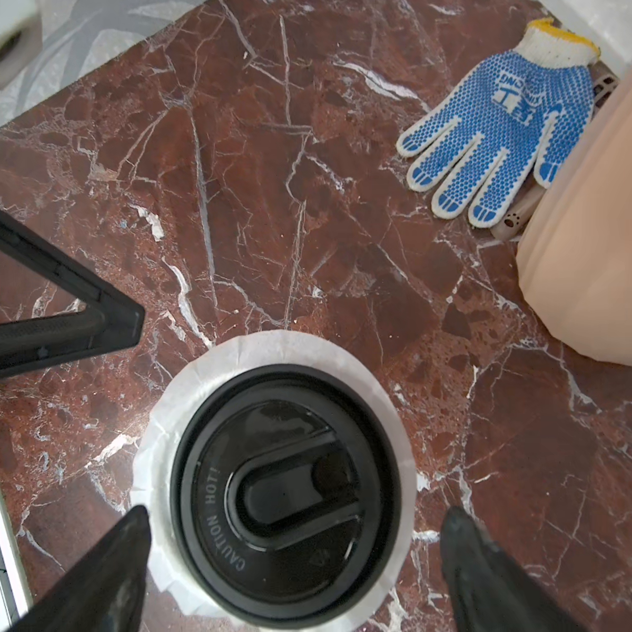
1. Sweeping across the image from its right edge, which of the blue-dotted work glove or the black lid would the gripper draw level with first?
The blue-dotted work glove
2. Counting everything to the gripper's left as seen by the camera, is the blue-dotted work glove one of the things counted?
No
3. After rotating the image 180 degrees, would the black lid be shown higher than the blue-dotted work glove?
Yes
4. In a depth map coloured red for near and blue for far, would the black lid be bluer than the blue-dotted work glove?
No
